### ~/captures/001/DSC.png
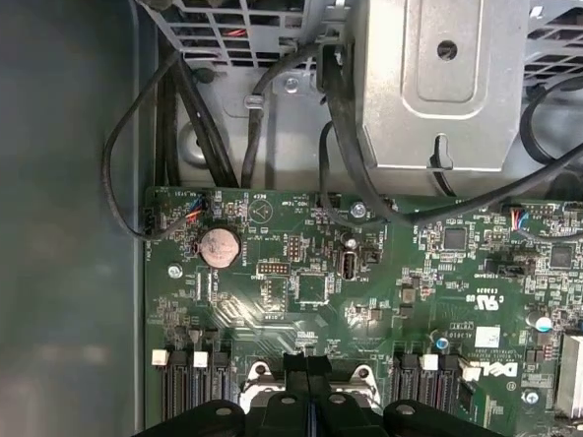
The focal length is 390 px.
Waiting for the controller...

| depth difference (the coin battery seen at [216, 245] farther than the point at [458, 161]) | 8 cm |
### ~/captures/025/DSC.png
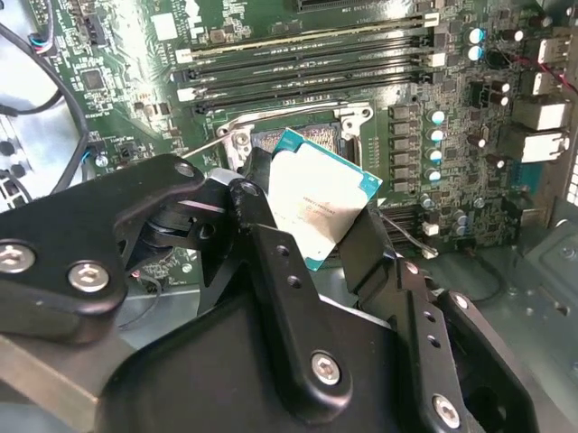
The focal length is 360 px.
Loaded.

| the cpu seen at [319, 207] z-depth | 15 cm |
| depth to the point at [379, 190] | 26 cm |
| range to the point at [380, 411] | 7 cm |
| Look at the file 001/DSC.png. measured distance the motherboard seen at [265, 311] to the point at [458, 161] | 13 cm |
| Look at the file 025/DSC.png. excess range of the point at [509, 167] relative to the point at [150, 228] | 15 cm |
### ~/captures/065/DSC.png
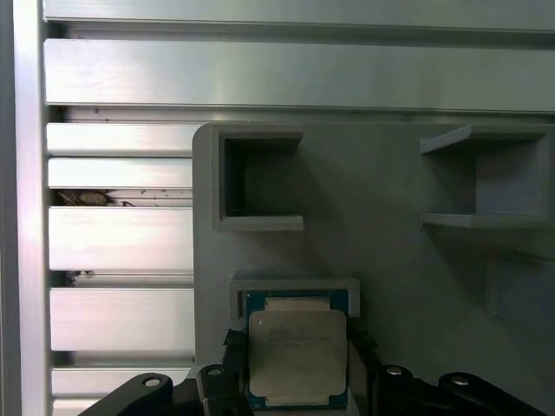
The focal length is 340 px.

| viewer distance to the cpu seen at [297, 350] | 14 cm |
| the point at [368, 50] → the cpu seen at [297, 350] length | 14 cm |
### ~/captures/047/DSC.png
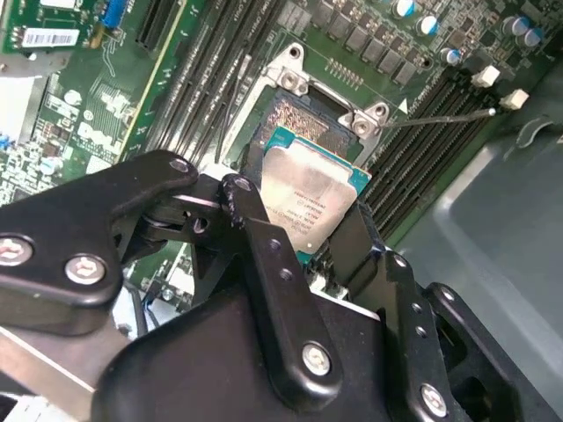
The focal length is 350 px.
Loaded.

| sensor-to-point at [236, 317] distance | 7 cm |
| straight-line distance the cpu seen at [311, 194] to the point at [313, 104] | 7 cm |
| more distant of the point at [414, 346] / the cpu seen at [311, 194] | the cpu seen at [311, 194] |
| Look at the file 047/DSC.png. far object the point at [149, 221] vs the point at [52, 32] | the point at [52, 32] |
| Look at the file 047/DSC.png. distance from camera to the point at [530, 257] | 14 cm |
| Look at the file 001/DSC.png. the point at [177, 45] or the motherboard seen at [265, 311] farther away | the motherboard seen at [265, 311] |
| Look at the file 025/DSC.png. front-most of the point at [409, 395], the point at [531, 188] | the point at [409, 395] |
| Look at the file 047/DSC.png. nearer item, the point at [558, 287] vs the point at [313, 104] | the point at [558, 287] |
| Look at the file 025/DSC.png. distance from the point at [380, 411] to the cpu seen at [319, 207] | 9 cm |
